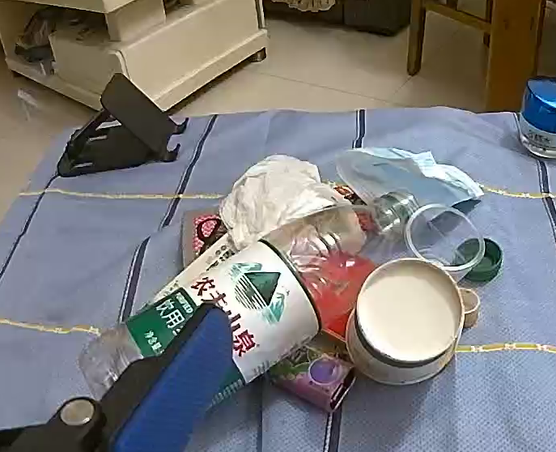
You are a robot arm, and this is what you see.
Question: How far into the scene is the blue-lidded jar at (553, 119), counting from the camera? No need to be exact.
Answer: 38 centimetres

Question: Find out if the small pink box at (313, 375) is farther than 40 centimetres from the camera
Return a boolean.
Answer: false

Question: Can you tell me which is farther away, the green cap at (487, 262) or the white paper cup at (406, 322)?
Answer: the green cap

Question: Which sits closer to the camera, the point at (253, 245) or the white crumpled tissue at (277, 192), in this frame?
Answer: the point at (253, 245)

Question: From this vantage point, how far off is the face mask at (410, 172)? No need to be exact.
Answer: 34 centimetres

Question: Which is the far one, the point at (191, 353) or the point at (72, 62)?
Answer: the point at (72, 62)

